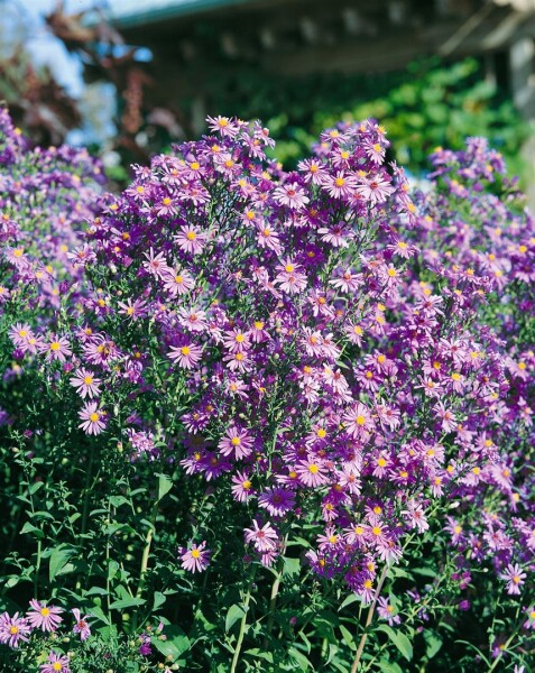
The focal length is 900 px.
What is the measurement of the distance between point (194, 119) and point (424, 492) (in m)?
6.41

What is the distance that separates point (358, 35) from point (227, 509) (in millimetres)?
6064

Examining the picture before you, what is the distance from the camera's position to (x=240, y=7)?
742 cm

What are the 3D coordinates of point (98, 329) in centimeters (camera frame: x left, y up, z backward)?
(51, 2, -272)

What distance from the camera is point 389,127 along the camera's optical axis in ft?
23.7

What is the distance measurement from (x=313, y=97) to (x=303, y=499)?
5899mm

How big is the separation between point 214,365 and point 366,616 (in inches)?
38.0

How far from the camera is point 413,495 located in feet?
8.10

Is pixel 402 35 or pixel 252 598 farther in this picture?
pixel 402 35

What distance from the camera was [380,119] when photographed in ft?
24.5

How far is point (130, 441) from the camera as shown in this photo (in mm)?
2494

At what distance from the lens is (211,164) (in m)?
2.55

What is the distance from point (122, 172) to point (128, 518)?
5.21 m

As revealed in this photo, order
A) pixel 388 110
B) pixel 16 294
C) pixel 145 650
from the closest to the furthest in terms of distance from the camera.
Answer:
1. pixel 145 650
2. pixel 16 294
3. pixel 388 110

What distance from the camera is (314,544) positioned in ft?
9.15

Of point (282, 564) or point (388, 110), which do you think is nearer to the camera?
point (282, 564)

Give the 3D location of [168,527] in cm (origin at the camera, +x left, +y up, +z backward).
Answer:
(31, -61, -287)

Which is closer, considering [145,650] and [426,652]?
[145,650]

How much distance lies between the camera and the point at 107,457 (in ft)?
8.39

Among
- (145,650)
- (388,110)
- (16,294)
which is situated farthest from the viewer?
(388,110)

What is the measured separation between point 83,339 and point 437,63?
18.2 feet

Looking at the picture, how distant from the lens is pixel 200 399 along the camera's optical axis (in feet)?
8.24

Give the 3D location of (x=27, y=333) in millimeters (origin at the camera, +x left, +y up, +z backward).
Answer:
(696, 8, -2613)
